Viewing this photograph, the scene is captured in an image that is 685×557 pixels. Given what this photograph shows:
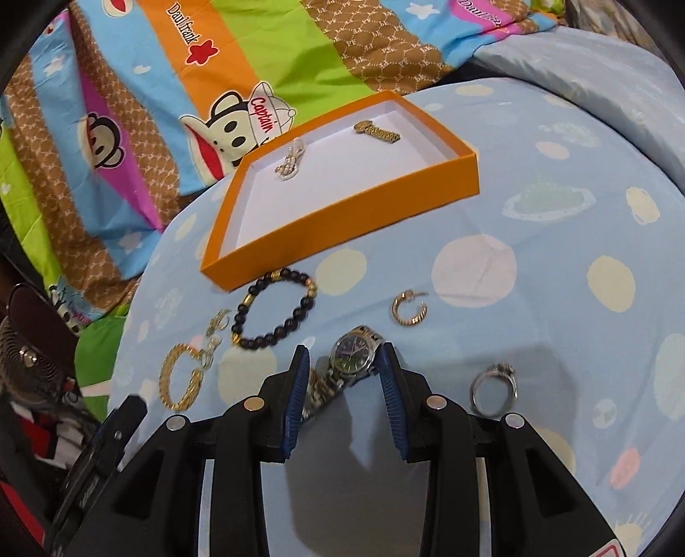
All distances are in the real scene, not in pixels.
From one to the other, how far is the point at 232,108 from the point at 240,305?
410 mm

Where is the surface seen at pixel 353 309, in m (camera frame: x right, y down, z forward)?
(0.005, 0.012, 0.148)

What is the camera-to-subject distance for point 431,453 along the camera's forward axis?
0.206 feet

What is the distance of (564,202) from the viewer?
4.71 inches

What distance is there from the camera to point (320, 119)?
279 millimetres

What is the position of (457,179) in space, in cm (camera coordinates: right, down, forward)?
(7.0, -6.7, 14.3)

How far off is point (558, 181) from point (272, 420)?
0.213 meters

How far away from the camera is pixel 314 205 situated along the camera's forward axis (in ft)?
0.713

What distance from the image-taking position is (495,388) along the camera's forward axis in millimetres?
95

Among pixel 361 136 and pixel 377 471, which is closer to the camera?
pixel 377 471

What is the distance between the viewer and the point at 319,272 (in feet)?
0.569

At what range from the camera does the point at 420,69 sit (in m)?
0.303

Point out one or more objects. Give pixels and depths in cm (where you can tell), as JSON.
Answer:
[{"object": "orange tray", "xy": [342, 214], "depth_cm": 15.8}, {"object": "black bead bracelet", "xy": [274, 310]}, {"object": "dark-dial watch", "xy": [352, 355], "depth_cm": 12.3}, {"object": "gold clip", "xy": [379, 130], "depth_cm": 24.6}]

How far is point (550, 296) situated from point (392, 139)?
20.0 cm

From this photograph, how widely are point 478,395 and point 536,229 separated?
0.099 meters

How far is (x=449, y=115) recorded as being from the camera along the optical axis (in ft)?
0.727

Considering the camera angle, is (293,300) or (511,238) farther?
(293,300)

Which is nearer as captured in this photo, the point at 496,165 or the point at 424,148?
the point at 496,165
